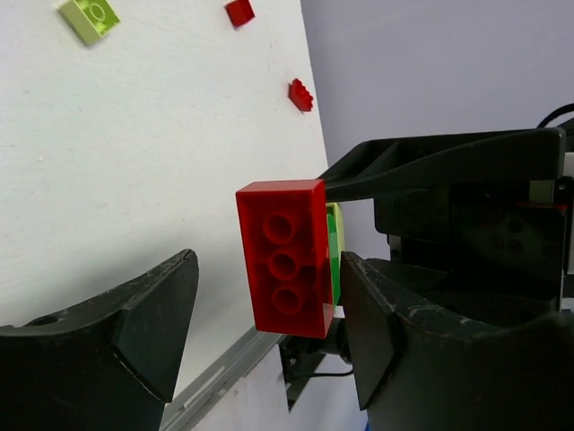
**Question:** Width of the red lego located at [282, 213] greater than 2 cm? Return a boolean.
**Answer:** true

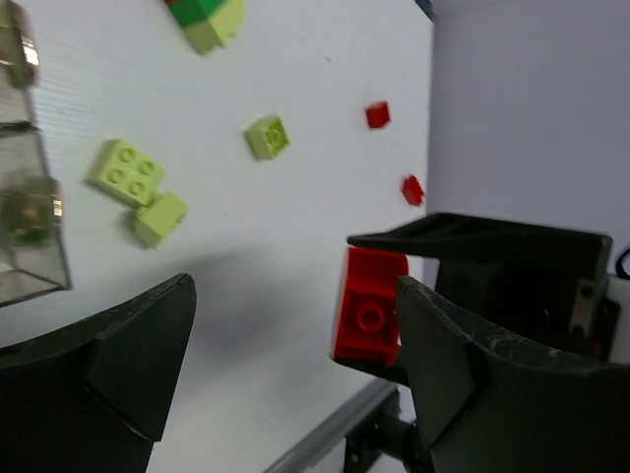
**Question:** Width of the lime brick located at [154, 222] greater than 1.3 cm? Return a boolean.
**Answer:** true

